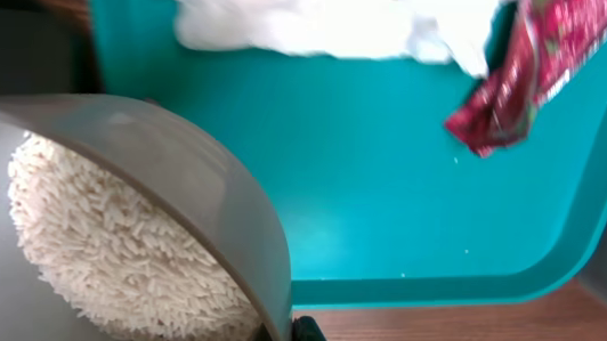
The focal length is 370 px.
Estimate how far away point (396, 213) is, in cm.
24.5
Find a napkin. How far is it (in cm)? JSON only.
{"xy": [300, 23], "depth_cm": 17.4}
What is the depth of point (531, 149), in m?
0.230
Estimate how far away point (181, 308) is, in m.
0.123
